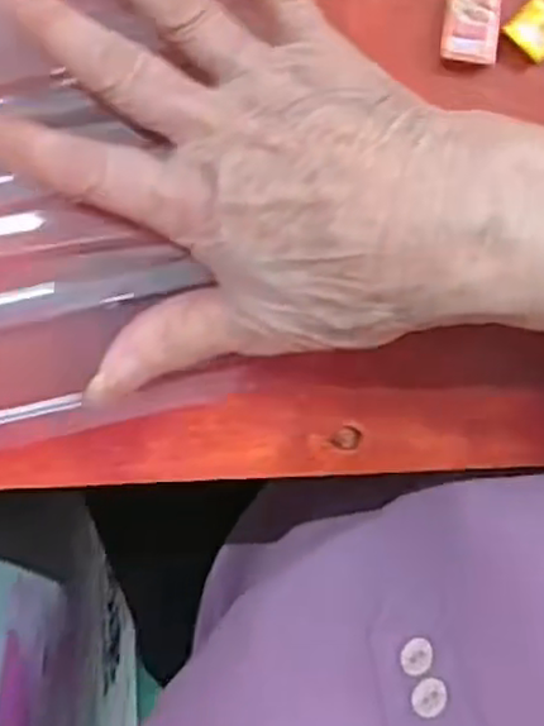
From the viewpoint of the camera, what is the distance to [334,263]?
0.220 meters

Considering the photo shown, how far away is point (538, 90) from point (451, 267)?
101 mm

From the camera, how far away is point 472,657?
27.0cm

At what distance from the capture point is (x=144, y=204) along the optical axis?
246mm

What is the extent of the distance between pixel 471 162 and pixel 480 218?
0.051ft

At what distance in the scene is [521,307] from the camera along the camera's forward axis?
207mm

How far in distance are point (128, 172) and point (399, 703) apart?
19.0 centimetres

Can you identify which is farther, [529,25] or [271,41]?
[529,25]

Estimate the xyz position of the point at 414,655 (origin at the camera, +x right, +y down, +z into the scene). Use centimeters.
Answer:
(4.9, 9.7, 29.0)

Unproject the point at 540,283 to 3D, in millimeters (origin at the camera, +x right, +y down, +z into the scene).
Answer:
(69, -21, 202)

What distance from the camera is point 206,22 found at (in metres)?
0.238

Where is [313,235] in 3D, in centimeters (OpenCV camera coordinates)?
(1.1, -3.5, 22.0)

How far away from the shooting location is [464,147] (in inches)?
8.13

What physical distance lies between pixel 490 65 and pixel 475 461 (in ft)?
0.449

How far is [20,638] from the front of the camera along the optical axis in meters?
0.456

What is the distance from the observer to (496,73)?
0.868 ft

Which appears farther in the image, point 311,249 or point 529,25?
point 529,25

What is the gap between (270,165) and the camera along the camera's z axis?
0.730ft

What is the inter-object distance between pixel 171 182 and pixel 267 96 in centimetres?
3.8

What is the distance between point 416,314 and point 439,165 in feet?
0.133

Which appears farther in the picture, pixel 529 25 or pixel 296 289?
pixel 529 25
